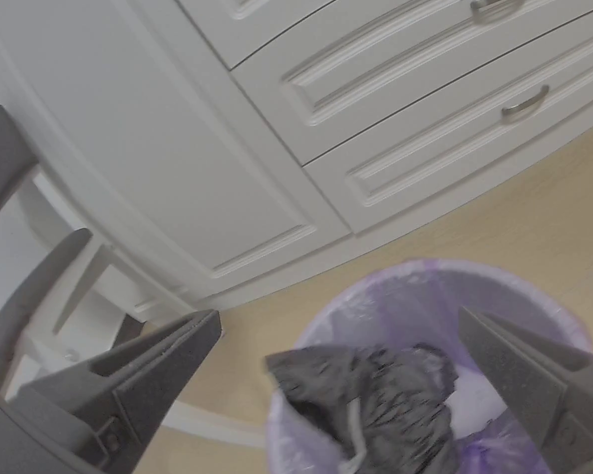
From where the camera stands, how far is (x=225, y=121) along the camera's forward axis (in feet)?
1.192

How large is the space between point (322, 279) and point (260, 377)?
0.254 metres

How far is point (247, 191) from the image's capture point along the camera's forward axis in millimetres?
451

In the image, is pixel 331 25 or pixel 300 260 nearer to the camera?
pixel 331 25

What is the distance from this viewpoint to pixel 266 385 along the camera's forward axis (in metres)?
0.513

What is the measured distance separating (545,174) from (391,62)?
391mm

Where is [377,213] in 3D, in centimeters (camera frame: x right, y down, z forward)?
(15.3, -4.2, 47.2)

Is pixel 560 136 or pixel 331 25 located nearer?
pixel 331 25

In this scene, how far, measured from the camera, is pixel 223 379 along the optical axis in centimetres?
59.2

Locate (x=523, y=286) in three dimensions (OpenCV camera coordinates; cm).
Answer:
(14.9, 4.1, 13.6)

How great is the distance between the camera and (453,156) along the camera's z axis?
384mm

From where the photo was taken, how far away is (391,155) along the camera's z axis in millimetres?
389

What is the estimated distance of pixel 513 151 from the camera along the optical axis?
0.370m

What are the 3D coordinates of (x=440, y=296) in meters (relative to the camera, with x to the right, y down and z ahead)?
(0.114, 0.052, 0.192)

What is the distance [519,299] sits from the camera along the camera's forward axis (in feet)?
0.452

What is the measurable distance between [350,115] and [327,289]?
0.371 m

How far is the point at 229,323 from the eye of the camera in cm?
70.7

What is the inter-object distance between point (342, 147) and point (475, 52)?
256 millimetres

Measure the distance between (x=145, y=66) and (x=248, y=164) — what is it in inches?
8.81

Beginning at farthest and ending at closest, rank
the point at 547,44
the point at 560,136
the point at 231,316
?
1. the point at 231,316
2. the point at 560,136
3. the point at 547,44

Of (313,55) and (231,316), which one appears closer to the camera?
(313,55)

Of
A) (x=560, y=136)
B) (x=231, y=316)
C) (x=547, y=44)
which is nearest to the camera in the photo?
(x=547, y=44)

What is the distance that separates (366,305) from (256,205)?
0.996ft
